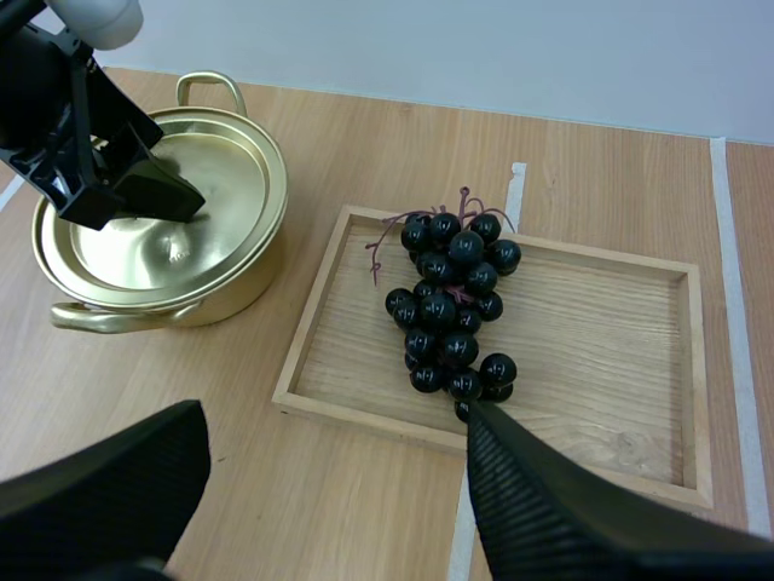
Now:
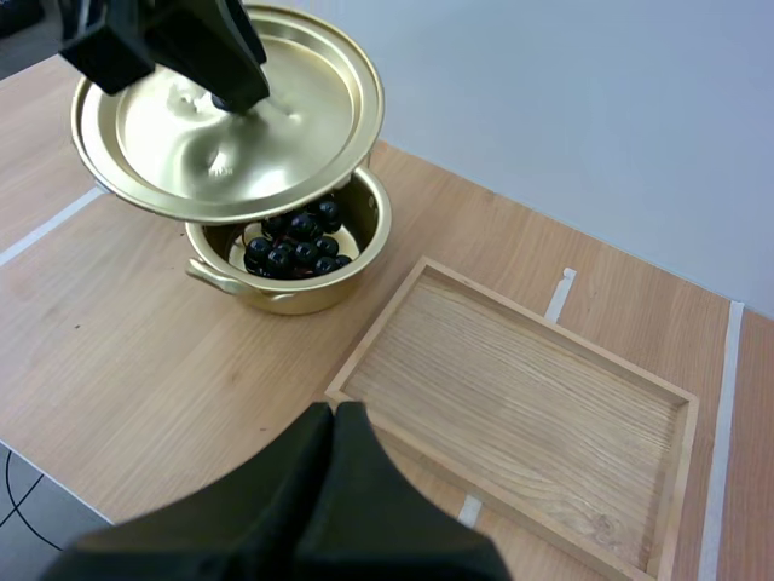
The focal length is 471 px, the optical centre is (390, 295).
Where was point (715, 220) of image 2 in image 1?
[667, 50]
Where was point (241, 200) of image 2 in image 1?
moved
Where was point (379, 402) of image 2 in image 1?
[339, 388]
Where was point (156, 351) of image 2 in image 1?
[81, 412]
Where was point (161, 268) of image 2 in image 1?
hidden
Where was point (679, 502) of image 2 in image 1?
[702, 394]
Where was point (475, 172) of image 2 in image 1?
[382, 86]
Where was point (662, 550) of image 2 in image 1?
[695, 454]
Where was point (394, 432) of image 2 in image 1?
[362, 420]
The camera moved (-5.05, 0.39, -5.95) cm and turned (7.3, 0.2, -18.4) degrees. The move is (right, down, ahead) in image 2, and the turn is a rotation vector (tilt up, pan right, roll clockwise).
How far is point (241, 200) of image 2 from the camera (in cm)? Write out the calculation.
Same point in image 1: it moved, so can't triangulate
Estimated depth: about 24.5 cm
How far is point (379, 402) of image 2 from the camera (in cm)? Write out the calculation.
Same point in image 1: (339, 388)
Lens distortion: small
With the camera's turn undone = (339, 388) rotated by (-7.3, -0.2, 18.4) degrees = (298, 429)
Disparity in x = 298 - 379 = -81 px
Pixels from centre = 298 - 390 = -92 px
Depth = (focal length * move right - pixels from centre * move ahead) / disparity = (471 * (-5.05) - (-92) * (-5.95)) / (-81) = (-2378.55 - 547.4) / (-81) = -2925.95 / (-81) = 36.1 cm
